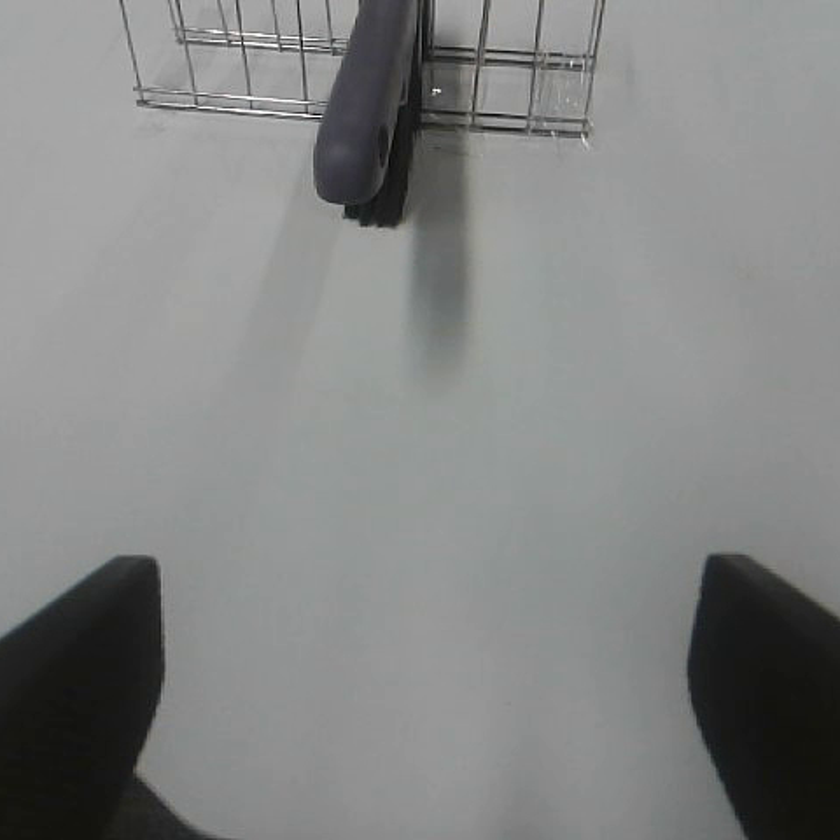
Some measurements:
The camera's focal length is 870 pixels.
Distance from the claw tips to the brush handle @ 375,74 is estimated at 0.30 m.
